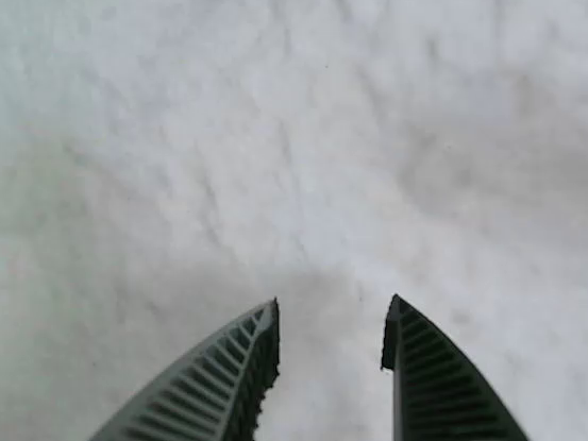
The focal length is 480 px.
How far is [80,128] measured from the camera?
0.589 ft

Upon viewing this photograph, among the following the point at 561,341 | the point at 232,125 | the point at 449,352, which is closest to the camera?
the point at 449,352

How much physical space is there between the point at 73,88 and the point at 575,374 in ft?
0.638

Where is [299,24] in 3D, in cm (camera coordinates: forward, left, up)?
(16.3, -0.2, 6.6)

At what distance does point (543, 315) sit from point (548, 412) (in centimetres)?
2.9

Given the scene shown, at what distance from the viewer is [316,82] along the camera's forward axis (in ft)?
0.529

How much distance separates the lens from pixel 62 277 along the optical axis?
179 mm

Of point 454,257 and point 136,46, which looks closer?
point 454,257

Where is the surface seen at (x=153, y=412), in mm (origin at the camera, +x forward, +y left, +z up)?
(86, 25, -34)

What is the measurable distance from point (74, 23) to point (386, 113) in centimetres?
12.0

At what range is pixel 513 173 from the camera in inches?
5.79

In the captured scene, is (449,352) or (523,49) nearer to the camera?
(449,352)

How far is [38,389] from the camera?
7.09 inches

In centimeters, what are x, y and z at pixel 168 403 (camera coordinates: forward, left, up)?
(8.9, 2.3, -3.4)

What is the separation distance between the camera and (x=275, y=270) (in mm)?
162

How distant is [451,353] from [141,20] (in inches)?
6.00

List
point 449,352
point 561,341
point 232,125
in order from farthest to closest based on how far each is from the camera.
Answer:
point 232,125
point 561,341
point 449,352

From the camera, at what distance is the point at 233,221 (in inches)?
6.53

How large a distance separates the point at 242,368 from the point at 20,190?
132 millimetres

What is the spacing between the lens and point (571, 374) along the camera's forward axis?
0.142m

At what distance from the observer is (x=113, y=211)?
17.6 cm

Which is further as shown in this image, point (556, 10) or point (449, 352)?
point (556, 10)

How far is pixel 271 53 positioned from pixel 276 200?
0.050 meters
